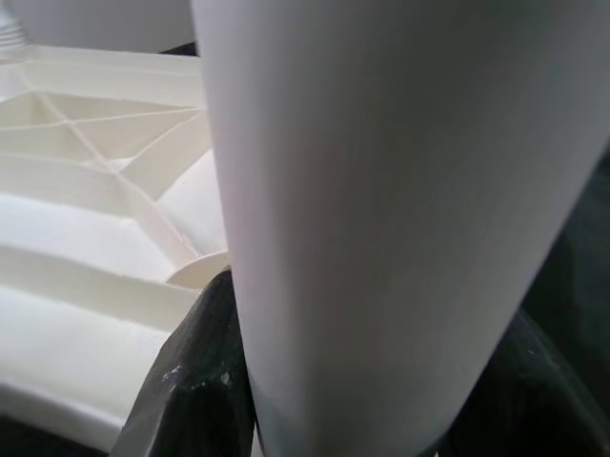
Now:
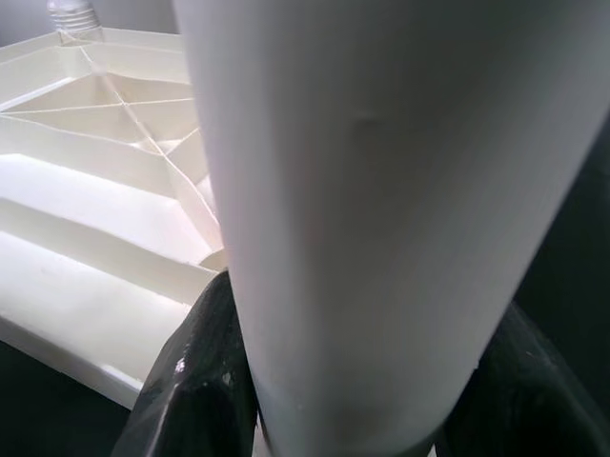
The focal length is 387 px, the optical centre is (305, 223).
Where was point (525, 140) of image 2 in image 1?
[535, 132]
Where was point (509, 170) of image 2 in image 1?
[519, 165]
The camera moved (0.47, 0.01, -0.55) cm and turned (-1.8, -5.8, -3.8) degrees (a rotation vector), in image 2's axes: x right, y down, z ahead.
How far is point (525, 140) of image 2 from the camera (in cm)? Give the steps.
Same point in image 1: (535, 132)
Lens distortion: small
With the camera's turn undone = (535, 132) rotated by (1.8, 5.8, 3.8) degrees = (600, 130)
Parallax in x = 600 - 525 = 75 px
Pixels from centre = 600 - 305 = 295 px
Depth = (focal length × move right - pixels from centre × move ahead) / parallax = (387 × 0.47 - 295 × (-0.55)) / 75 = (181.89 - (-162.25)) / 75 = 344.14 / 75 = 4.6 cm
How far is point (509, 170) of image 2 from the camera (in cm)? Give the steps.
Same point in image 1: (519, 165)
Lens distortion: small
With the camera's turn undone = (519, 165) rotated by (1.8, 5.8, 3.8) degrees = (579, 165)
Parallax in x = 579 - 509 = 70 px
Pixels from centre = 579 - 305 = 274 px
Depth = (focal length × move right - pixels from centre × move ahead) / parallax = (387 × 0.47 - 274 × (-0.55)) / 70 = (181.89 - (-150.7)) / 70 = 332.59 / 70 = 4.8 cm
